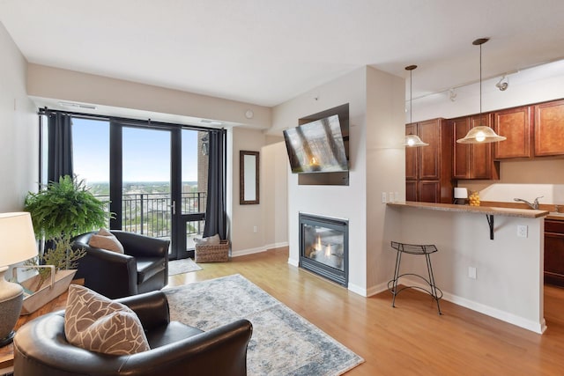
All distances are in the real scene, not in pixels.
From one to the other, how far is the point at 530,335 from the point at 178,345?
301 cm

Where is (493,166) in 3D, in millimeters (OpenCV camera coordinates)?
(3480, -349, 4414)

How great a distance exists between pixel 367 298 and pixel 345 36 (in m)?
2.89

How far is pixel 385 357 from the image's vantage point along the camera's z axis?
6.92 feet

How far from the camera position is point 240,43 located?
2725 millimetres

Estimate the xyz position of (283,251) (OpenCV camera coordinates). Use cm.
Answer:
(3, 128, 542)

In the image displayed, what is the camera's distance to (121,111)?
12.6 feet

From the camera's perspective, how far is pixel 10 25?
7.89 ft

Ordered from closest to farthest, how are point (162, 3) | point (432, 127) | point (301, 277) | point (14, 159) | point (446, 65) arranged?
point (162, 3)
point (14, 159)
point (446, 65)
point (301, 277)
point (432, 127)

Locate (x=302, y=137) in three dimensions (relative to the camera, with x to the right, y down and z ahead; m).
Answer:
(0.31, -0.74, 3.97)

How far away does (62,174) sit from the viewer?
11.8 feet

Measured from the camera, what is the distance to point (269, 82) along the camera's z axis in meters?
3.78

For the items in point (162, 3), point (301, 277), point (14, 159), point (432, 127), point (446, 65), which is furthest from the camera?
point (432, 127)

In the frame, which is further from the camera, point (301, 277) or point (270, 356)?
point (301, 277)

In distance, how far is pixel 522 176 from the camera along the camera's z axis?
424cm

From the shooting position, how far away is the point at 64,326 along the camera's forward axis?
47.8 inches

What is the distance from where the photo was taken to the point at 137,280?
9.30 feet

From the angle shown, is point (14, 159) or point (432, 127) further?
point (432, 127)

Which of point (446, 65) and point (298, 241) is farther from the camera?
point (298, 241)

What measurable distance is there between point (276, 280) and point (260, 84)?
9.23 ft

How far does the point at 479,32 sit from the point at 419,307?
2825 mm

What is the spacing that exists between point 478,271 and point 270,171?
3769mm

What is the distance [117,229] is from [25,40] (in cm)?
258
